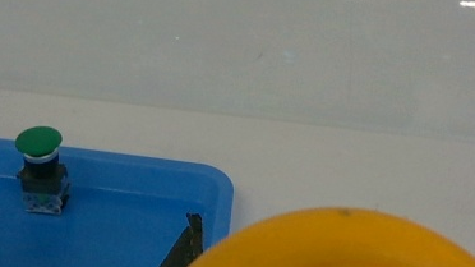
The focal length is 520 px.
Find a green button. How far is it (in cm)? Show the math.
Location: (38, 141)
Opposite edges: (15, 141), (60, 141)
Apparent size = 60 - 15 = 45 px
True size: about 3.7 cm
Depth = focal length * true size / apparent size = 520 * 3.7 / 45 = 42.8 cm
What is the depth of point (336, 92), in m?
0.649
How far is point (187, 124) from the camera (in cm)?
61.7
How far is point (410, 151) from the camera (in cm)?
60.9
